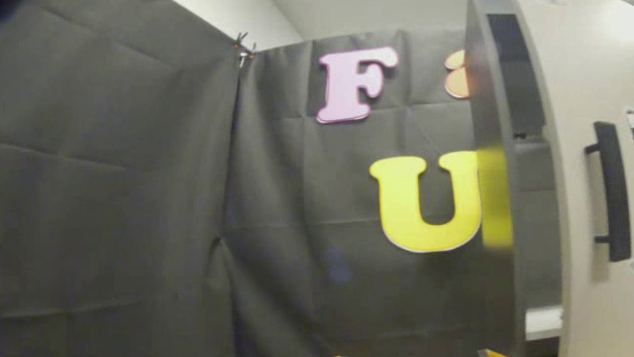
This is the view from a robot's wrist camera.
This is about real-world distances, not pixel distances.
How far is it from point <320, 127> over to point <357, 104>? Around 15.4cm
Which one is closer to the lens, point <357, 104> or point <416, 219>, in this image? Point <416, 219>
Where along the depth axis is point <391, 62>, counting from the camera? Around 108.0cm
Which one's further back, point <320, 127> or point <480, 290>? Point <320, 127>
How far into the scene is point <309, 91>, counting from the camera? Around 115.3cm
Point <495, 52> is how far from the camera? Around 38.0cm
